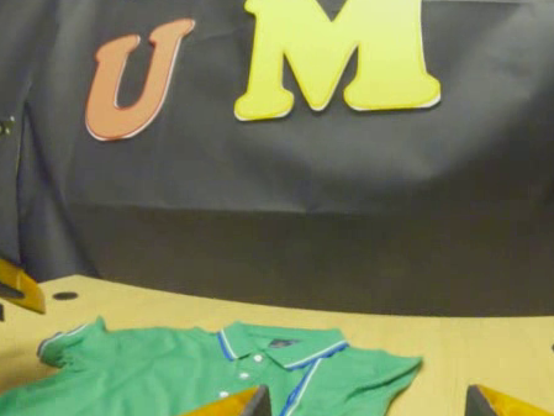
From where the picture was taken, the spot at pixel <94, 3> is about 92.5 centimeters away.
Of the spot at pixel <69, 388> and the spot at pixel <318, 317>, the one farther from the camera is the spot at pixel <318, 317>.
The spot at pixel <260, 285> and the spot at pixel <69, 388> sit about 39.2 centimeters from each other.
